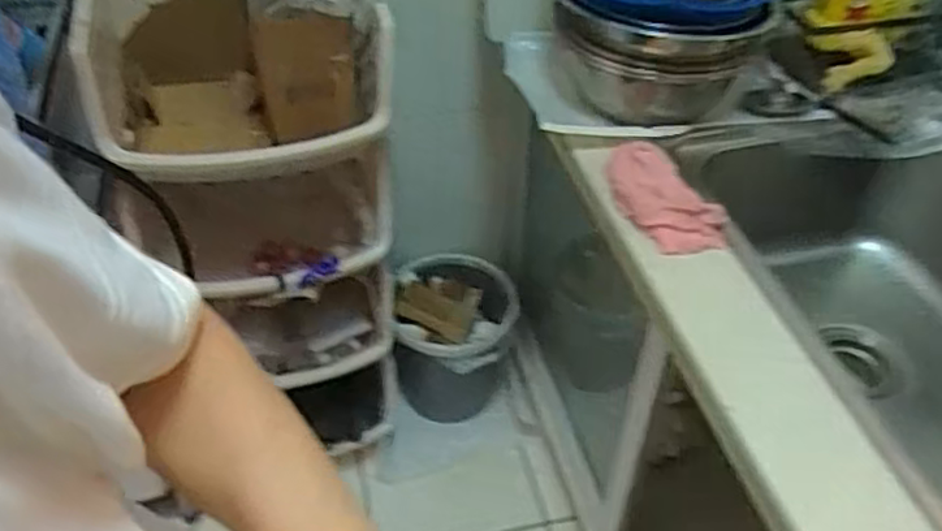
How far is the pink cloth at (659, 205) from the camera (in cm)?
88.9
